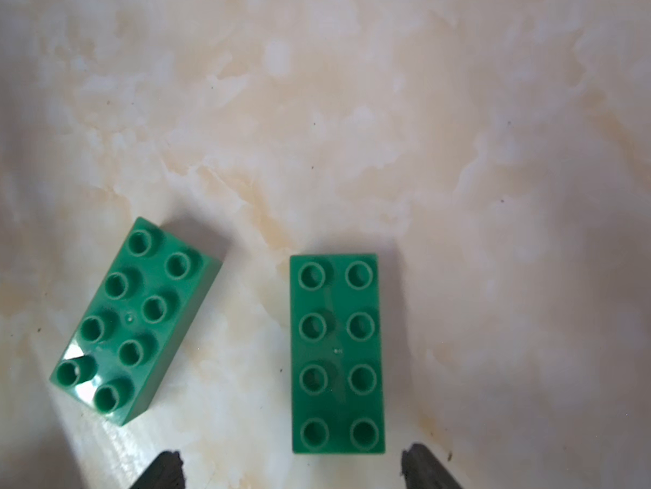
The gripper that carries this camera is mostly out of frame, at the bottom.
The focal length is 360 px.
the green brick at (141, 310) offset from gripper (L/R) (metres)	0.054 left
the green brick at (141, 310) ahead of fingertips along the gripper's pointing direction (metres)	0.045
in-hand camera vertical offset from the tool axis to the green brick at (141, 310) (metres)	0.018 up
